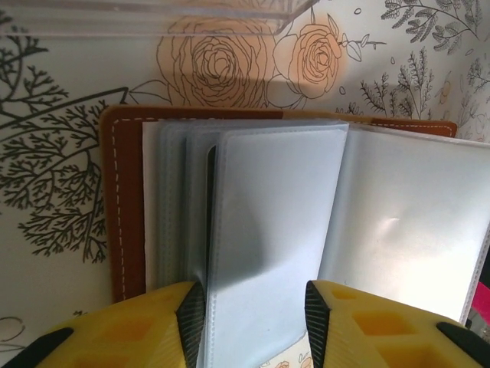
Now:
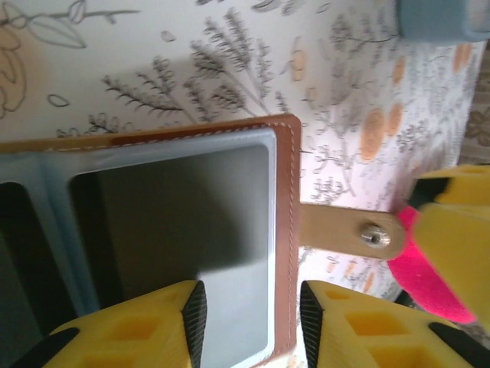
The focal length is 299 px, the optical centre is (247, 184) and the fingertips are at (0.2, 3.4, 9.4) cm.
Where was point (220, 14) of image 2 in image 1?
[418, 50]
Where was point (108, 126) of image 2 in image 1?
[354, 111]
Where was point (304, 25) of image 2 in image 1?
[455, 63]
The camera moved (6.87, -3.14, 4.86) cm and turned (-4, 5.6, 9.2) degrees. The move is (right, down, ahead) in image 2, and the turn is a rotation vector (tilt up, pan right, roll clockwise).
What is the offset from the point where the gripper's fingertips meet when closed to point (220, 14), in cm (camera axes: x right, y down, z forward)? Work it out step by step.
Match in image 1: (418, 50)
Lens distortion: small
Without the rotation = (418, 50) rotated by (4, -5.6, -9.2) degrees = (362, 8)
Shift in x = 362 - 220 = 142 px
Pixels from centre = 362 - 247 = 115 px
Depth = (focal length * move right - pixels from centre * move ahead) / shift = (299 * 6.87 - 115 * 4.86) / 142 = (2054.13 - 558.9) / 142 = 1495.23 / 142 = 10.5 cm
Right of the camera = (x - centre x) * depth / focal length = (220 - 247) * 10.5 / 299 = -0.9 cm
Down from the camera = (y - centre y) * depth / focal length = (14 - 184) * 10.5 / 299 = -6.0 cm
Offset = (right, down, depth) - fingertips = (-0.9, -6.0, 10.5) - (0.2, 3.4, 9.4) = (-1.1, -9.4, 1.1) cm
Would closing now pinch that exact spot? no
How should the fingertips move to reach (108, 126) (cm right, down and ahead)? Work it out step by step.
Match in image 1: (354, 111)
Lens distortion: small
Without the rotation = (354, 111) rotated by (4, -5.6, -9.2) degrees = (310, 77)
Shift in x = 310 - 108 = 202 px
Pixels from centre = 310 - 247 = 63 px
Depth = (focal length * move right - pixels from centre * move ahead) / shift = (299 * 6.87 - 63 * 4.86) / 202 = (2054.13 - 306.18) / 202 = 1747.95 / 202 = 8.7 cm
Right of the camera = (x - centre x) * depth / focal length = (108 - 247) * 8.7 / 299 = -4.0 cm
Down from the camera = (y - centre y) * depth / focal length = (126 - 184) * 8.7 / 299 = -1.7 cm
Offset = (right, down, depth) - fingertips = (-4.0, -1.7, 8.7) - (0.2, 3.4, 9.4) = (-4.2, -5.1, -0.7) cm
Would closing now pinch that exact spot? no
